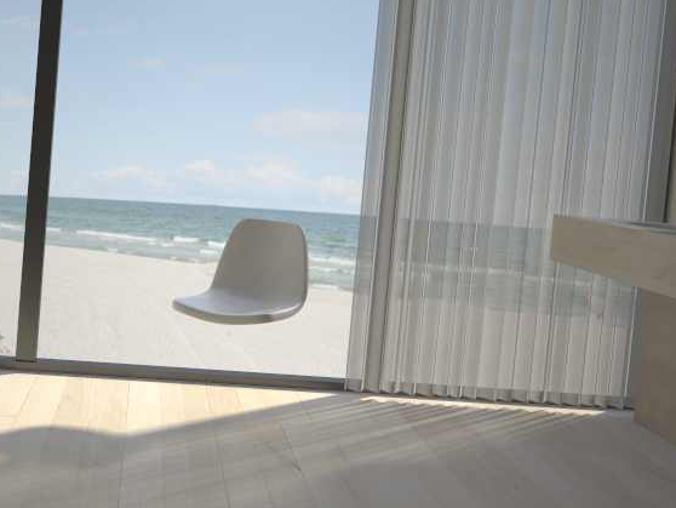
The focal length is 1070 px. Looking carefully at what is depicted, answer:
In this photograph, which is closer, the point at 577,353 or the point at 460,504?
the point at 460,504

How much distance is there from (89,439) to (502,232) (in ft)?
5.97

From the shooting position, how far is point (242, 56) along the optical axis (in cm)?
1417

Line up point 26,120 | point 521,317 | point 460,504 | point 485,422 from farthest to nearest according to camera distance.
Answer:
point 26,120 → point 521,317 → point 485,422 → point 460,504

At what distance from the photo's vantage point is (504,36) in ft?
13.6

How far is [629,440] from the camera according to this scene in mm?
3975

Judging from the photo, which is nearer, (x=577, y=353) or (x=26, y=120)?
(x=577, y=353)

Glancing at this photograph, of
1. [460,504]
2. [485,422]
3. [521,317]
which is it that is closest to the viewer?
[460,504]

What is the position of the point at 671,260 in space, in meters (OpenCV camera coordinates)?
(0.97, 0.01, 3.23)

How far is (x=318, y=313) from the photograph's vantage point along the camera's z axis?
14554 mm

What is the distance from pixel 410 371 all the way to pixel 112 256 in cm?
1053

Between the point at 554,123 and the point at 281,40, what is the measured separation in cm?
1039

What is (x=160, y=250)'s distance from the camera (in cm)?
1431

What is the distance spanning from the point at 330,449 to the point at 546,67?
1.76m

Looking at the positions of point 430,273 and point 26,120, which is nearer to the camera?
point 430,273

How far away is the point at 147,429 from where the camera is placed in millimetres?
3433

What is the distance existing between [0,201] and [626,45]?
36.1 ft

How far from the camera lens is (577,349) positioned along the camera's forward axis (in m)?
4.32

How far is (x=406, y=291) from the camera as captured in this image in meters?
4.20

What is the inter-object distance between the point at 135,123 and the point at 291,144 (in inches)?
83.1

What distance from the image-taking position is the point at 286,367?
575 inches

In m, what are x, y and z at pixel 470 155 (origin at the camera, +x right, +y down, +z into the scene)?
(0.51, -0.38, 4.20)

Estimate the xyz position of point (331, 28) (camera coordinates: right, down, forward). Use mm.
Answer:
(-89, -3001, 14202)
